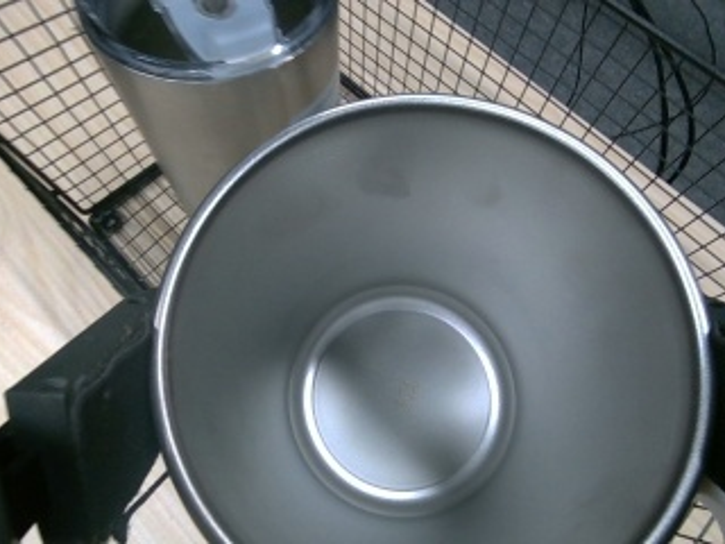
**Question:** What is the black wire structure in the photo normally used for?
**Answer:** Storing or holding items.

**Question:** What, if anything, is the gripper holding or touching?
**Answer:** The gripper appears to be holding an open, empty metal cup between its dark jaws.

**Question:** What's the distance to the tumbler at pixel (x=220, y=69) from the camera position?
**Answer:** Around 15.3 cm

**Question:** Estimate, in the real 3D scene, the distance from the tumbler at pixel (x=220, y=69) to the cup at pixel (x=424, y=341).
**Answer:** Around 10.5 cm

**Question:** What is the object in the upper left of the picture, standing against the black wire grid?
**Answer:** It is a metal tumbler with a clear plastic lid.

